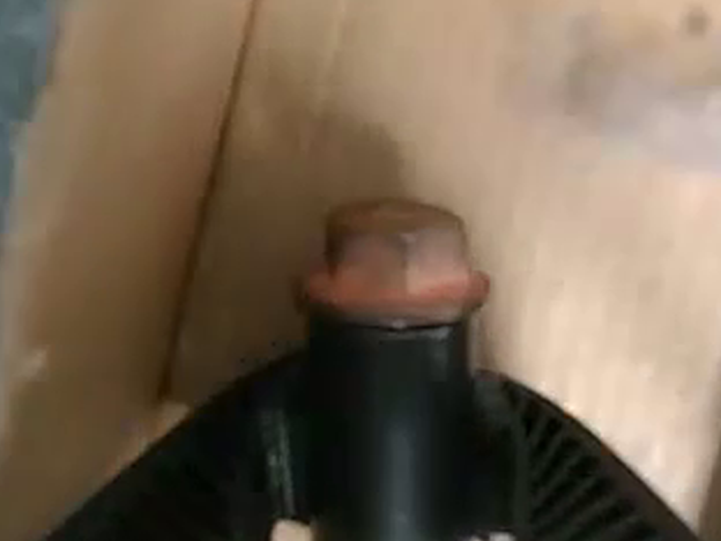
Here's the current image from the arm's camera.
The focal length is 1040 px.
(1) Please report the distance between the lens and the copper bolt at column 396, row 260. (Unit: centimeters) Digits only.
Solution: 10.1
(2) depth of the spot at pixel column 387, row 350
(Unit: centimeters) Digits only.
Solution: 10.5
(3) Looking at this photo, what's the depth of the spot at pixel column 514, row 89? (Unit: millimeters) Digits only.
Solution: 127
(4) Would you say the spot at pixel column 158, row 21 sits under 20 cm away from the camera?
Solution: Yes.
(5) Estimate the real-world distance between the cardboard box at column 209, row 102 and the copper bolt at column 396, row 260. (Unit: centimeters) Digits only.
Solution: 3.4
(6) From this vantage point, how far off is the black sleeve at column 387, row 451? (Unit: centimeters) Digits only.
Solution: 10.7
